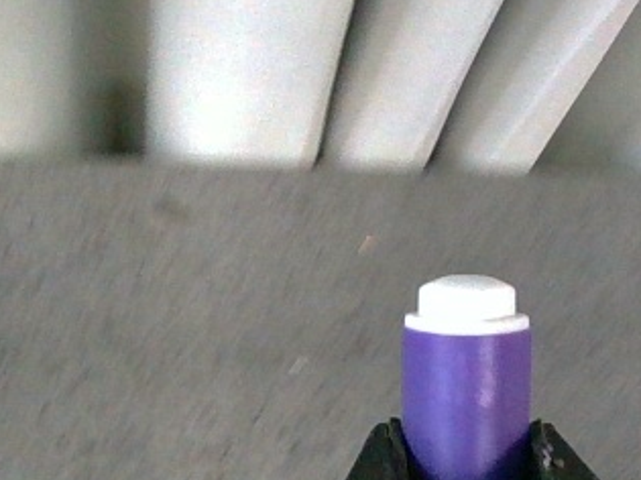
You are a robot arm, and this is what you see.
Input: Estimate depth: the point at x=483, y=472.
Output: 8.7 centimeters
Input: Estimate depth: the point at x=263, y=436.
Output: 29.6 centimeters
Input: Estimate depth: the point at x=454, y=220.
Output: 37.0 centimeters
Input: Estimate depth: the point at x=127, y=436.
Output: 28.7 centimeters
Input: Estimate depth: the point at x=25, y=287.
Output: 31.4 centimeters
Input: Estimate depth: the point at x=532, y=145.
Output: 39.1 centimeters
